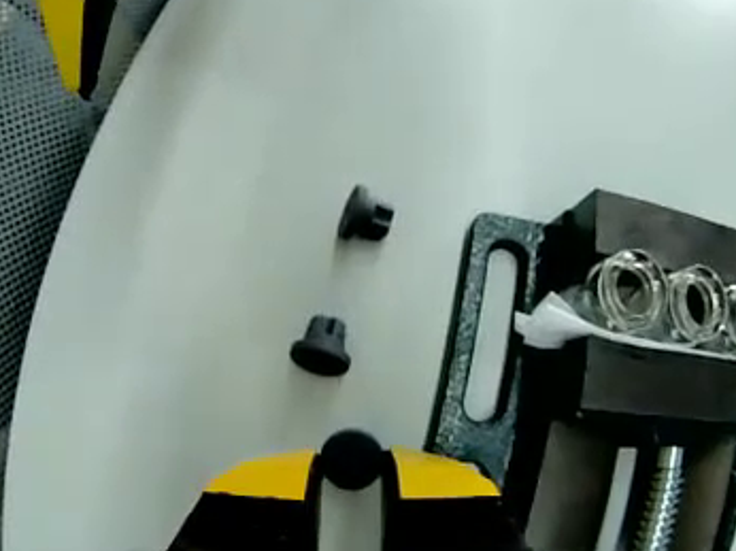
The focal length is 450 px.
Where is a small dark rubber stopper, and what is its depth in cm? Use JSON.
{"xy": [318, 354], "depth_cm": 13.2}
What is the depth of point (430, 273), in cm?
15.1
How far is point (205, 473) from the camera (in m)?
0.133
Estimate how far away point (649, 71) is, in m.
0.176
